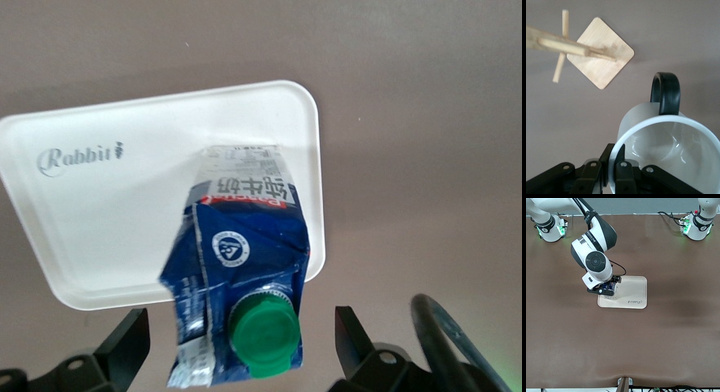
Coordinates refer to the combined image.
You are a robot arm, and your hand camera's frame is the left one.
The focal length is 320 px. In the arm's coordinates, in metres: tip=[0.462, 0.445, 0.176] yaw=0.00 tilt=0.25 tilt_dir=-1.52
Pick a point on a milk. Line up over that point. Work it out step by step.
Milk: at (241, 286)
Spot straight below the gripper: (242, 312)
Offset right in the picture ≈ 0.002 m
Offset up in the picture ≈ 0.031 m
Picture right, in the arm's axes = (cos(yaw), sin(yaw)) = (cos(0.00), sin(0.00)) = (1.000, 0.000)
Picture up, in the arm's axes = (-sin(yaw), cos(yaw)) = (0.000, 1.000)
Move = offset right × picture right + offset up × picture up = 0.002 × (1.000, 0.000) + 0.031 × (0.000, 1.000) = (0.002, 0.031) m
Target = tip + move = (0.462, 0.445) + (0.002, 0.031) = (0.464, 0.476) m
Length of the move = √(0.002² + 0.031²) = 0.031 m
Lined up before the move (within 0.02 m)? 0.031 ≥ 0.02, so no
